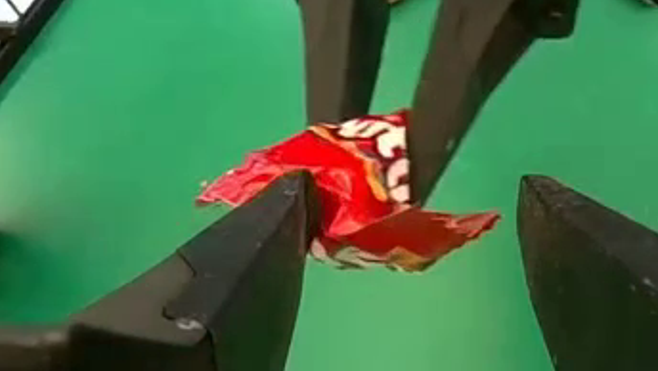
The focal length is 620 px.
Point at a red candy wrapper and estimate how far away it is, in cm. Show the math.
Location: (377, 232)
Edges: (300, 132), (381, 264)
Apparent size = sqrt((381 - 300)^2 + (264 - 132)^2) = 155 px
Real size: about 3.0 cm
Depth = focal length * real size / apparent size = 620 * 3.0 / 155 = 12.0 cm
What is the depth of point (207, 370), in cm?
5.8
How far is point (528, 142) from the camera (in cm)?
36.6
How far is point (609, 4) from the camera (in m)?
0.43
